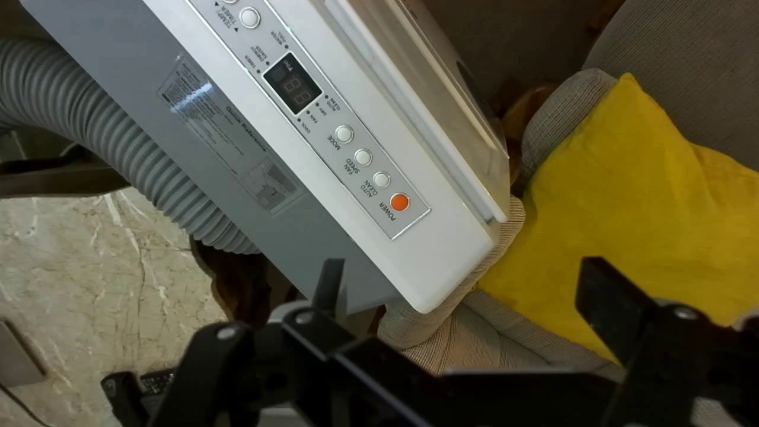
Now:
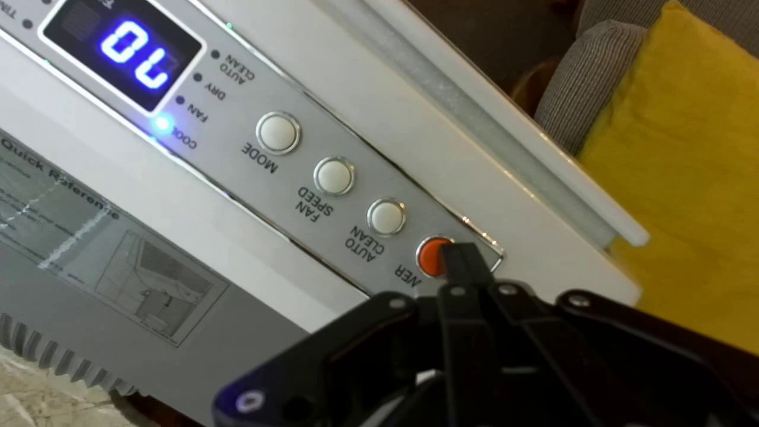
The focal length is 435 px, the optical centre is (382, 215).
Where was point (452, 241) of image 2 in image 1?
[407, 197]
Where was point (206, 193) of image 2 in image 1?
[309, 152]
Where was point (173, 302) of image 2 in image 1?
[276, 194]
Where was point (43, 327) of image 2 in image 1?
[209, 190]
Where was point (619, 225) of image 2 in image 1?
[492, 209]
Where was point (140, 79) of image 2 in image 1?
[295, 100]
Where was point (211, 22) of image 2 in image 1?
[328, 83]
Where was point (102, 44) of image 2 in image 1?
[283, 84]
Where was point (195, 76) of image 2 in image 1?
[316, 103]
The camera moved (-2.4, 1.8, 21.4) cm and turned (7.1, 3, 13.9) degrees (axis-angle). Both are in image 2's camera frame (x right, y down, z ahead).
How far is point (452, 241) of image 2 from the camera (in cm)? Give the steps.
Same point in image 1: (407, 197)
Lens distortion: small
Without the rotation = (407, 197) rotated by (-7.1, -3, -13.9) degrees = (386, 248)
Shift in x = 386 - 452 = -66 px
Pixels from centre = 386 - 382 = 4 px
Depth = (focal length * move right - pixels from centre * move ahead) / shift = (435 * (-2.4) - 4 * 21.4) / (-66) = (-1044 - 85.6) / (-66) = -1129.6 / (-66) = 17.1 cm
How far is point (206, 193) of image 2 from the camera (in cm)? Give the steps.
Same point in image 1: (309, 152)
Lens distortion: small
Without the rotation = (309, 152) rotated by (-7.1, -3, -13.9) degrees = (280, 228)
Shift in x = 280 - 206 = 74 px
Pixels from centre = 280 - 382 = -102 px
Depth = (focal length * move right - pixels from centre * move ahead) / shift = (435 * (-2.4) - (-102) * 21.4) / 74 = (-1044 - (-2182.8)) / 74 = 1138.8 / 74 = 15.4 cm
